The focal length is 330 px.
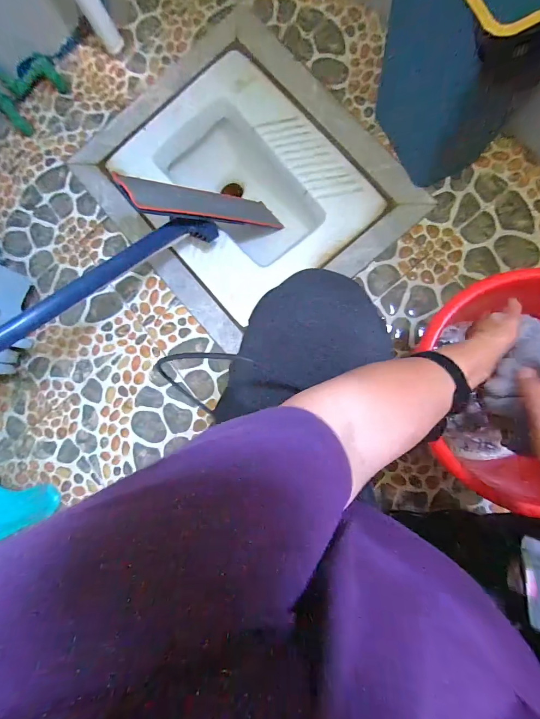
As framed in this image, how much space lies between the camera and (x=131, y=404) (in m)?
0.798

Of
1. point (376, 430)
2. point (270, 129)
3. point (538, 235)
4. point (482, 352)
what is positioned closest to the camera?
point (376, 430)

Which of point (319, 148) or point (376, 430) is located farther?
point (319, 148)

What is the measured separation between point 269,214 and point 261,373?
28.41 inches

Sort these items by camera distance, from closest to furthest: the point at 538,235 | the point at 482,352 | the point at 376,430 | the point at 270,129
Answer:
the point at 376,430 < the point at 482,352 < the point at 538,235 < the point at 270,129

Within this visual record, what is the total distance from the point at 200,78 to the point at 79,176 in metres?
0.419

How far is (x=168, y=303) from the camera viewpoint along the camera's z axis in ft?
2.674

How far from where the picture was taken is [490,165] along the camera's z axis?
76.0cm

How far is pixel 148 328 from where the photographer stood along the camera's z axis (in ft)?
2.679

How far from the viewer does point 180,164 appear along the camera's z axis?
94.9 cm

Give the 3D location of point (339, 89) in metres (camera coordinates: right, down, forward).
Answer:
(0.174, -0.678, 0.829)

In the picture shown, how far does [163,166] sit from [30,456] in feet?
2.784

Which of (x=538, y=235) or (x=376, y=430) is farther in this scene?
(x=538, y=235)

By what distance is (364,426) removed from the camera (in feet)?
0.847

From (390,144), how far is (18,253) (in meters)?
1.005

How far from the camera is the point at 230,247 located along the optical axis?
808 mm

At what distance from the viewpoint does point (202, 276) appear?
0.835 m

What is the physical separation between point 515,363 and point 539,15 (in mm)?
431

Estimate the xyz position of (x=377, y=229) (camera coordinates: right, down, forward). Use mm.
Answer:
(248, -303, 766)

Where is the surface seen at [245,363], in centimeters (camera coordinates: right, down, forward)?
(-2.6, 0.4, 35.2)

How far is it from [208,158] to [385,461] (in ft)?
3.334

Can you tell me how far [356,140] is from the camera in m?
0.801

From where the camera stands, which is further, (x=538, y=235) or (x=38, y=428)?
(x=38, y=428)
